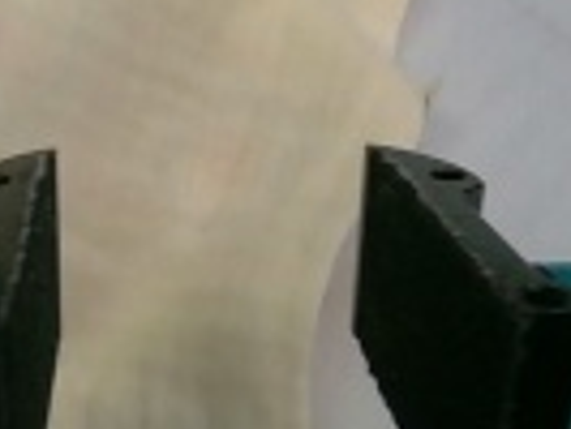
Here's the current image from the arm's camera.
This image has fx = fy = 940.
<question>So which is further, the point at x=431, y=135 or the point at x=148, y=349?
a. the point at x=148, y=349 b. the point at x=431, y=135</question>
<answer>b</answer>
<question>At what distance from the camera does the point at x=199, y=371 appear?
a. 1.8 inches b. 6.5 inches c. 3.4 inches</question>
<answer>b</answer>
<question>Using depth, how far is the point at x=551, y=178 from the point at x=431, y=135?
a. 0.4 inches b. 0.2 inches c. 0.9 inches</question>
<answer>c</answer>
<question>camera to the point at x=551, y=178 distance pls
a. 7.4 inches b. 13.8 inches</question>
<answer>a</answer>
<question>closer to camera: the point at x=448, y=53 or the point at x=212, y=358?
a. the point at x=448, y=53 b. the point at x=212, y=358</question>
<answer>b</answer>
